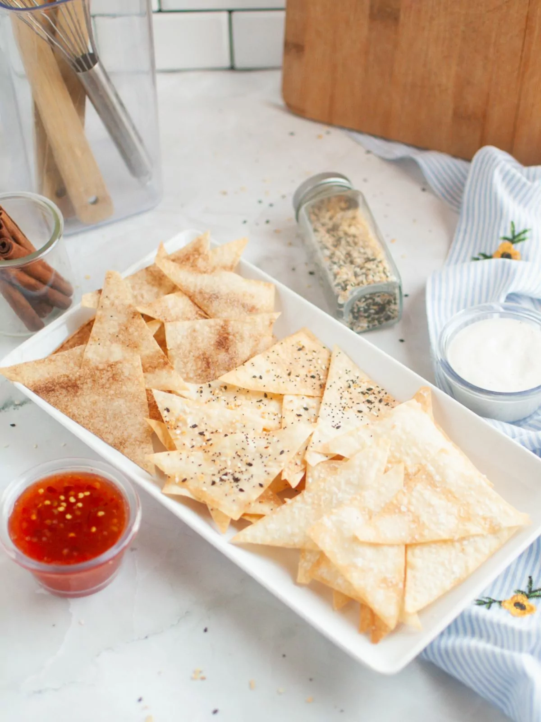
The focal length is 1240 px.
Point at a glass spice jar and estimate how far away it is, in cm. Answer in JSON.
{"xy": [348, 252], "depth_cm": 82.9}
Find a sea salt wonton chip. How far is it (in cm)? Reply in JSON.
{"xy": [440, 508], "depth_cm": 67.1}
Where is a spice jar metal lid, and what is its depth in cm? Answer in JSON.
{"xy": [317, 187], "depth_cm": 86.3}
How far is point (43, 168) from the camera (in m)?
0.837
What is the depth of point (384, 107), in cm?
94.2
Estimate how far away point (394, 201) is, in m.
0.921
